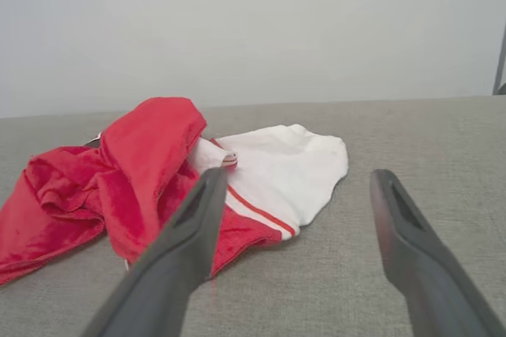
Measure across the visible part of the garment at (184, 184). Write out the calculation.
True size ~ 26.8 cm
Endpoints: (9, 197), (344, 174)
Apparent size = sqrt((344 - 9)**2 + (197 - 174)**2) = 336 px
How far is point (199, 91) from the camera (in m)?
0.692
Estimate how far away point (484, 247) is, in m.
0.243
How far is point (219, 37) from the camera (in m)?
0.640
